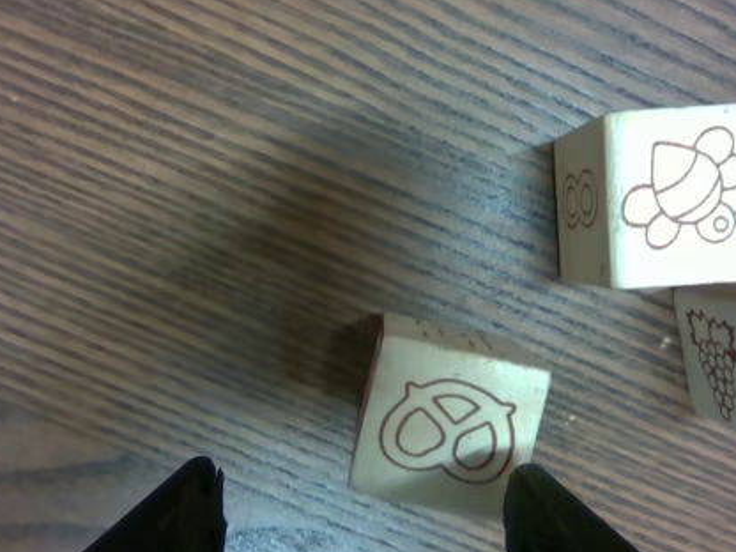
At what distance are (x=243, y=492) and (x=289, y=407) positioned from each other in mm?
23

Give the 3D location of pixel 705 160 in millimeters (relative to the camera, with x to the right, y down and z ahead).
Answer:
(56, -19, 94)

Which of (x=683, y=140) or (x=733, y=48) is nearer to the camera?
(x=683, y=140)

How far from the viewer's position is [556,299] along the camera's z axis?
12.7cm

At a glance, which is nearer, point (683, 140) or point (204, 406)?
point (683, 140)

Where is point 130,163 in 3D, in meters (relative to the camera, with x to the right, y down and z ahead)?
(-0.052, -0.025, 0.127)

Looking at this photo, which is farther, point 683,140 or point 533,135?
point 533,135

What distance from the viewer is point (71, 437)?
0.13m

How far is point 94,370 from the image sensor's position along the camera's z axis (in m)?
0.13

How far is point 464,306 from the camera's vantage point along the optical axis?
127 mm

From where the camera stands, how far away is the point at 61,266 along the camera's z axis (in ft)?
0.42

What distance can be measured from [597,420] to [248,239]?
8.8cm

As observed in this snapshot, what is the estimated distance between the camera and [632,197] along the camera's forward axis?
0.312 feet

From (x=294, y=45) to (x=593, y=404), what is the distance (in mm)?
103

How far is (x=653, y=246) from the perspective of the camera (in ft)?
0.31

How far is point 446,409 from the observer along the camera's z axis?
0.304 feet

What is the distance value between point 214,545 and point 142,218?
0.07 meters

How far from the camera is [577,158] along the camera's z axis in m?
0.11

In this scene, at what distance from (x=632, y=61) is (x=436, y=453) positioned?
9.4 centimetres

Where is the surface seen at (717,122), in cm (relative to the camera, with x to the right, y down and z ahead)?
(5.8, -2.6, 9.4)

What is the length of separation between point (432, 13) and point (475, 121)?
2.5cm
